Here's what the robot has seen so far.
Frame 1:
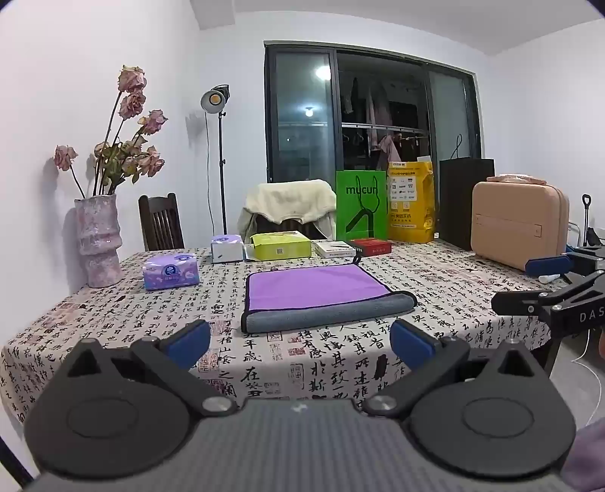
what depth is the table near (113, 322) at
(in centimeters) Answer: 43.5 cm
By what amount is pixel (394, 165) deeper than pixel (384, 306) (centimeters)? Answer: 52.0 cm
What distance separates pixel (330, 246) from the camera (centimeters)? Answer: 91.5 cm
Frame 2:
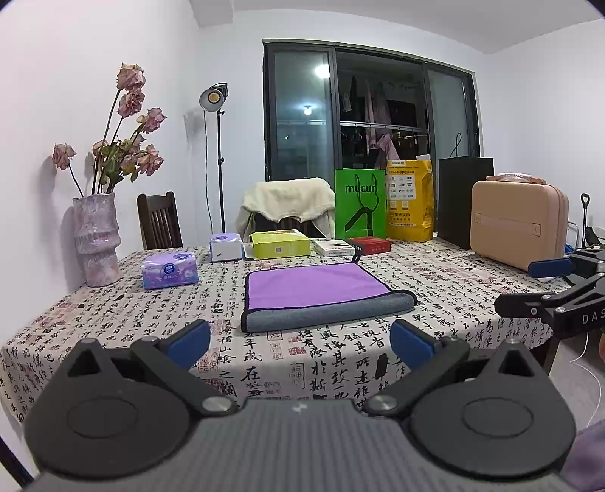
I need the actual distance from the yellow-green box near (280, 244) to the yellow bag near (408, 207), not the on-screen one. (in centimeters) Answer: 51.0 cm
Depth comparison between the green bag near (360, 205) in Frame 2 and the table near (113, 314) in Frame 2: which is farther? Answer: the green bag
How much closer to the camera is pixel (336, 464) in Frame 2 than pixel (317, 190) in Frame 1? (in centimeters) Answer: 178.1 cm
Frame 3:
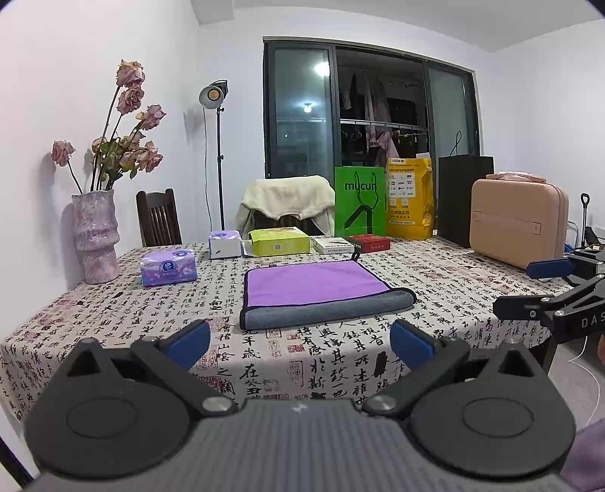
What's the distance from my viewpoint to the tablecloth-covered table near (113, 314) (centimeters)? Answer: 44.6 cm
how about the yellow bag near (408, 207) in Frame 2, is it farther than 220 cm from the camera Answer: no
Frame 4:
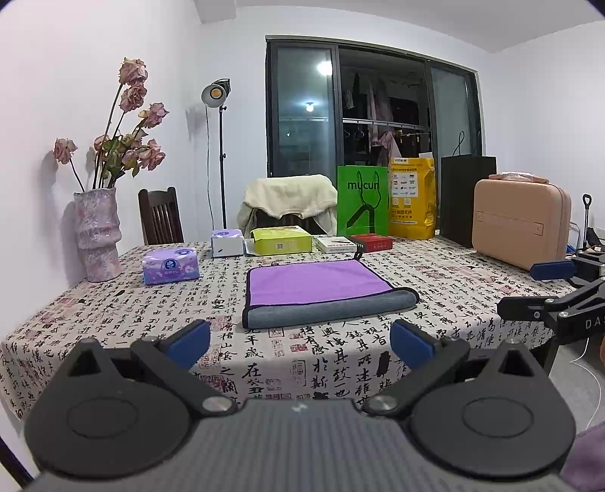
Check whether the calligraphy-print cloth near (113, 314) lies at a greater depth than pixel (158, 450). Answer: yes
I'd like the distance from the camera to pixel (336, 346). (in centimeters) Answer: 36.1 cm
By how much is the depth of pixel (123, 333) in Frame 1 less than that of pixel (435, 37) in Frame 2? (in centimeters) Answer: 179.7 cm
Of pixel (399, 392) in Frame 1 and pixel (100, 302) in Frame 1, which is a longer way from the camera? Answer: pixel (100, 302) in Frame 1
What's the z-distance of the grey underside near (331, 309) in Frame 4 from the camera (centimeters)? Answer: 44.3 cm
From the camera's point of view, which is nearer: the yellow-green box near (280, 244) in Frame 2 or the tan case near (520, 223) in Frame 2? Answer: the tan case
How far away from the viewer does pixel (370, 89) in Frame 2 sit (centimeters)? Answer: 326.9 cm
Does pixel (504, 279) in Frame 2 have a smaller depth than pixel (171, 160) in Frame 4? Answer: yes
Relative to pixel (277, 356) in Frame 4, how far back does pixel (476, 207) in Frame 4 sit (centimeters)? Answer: 39.6 cm
